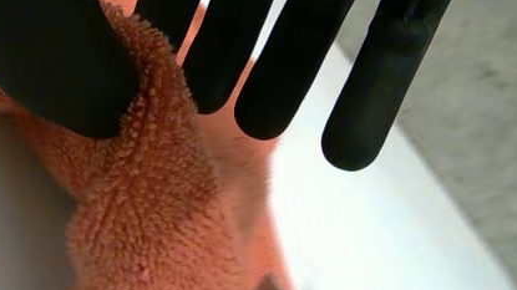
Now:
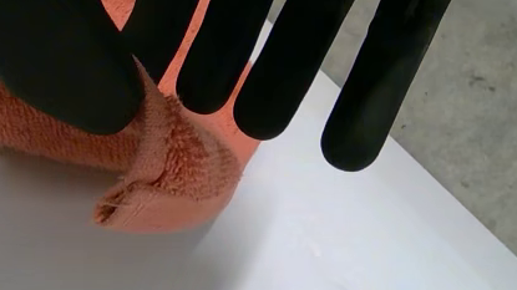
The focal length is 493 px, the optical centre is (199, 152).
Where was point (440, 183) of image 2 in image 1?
[432, 174]
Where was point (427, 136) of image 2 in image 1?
[429, 124]
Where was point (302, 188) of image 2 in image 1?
[283, 151]
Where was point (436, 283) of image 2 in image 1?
[405, 269]
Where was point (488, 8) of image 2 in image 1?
out of view
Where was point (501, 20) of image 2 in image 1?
out of view
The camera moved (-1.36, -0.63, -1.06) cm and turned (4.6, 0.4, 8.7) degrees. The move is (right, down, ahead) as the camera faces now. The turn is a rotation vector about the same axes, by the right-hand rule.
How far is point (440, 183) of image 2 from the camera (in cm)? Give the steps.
Match in image 1: (432, 174)
Lens distortion: small
Corrected for the turn = (432, 174) rotated by (-4.6, -0.4, -8.7) degrees = (432, 178)
Disparity in x = 432 − 440 = -8 px, too small to triangulate
Depth by eye ≈ 56.9 cm
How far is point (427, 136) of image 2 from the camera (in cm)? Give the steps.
Match in image 1: (429, 124)
Lens distortion: small
Corrected for the turn = (429, 124) rotated by (-4.6, -0.4, -8.7) degrees = (420, 130)
Disparity in x = 420 − 427 = -7 px, too small to triangulate
Depth by eye ≈ 56.2 cm
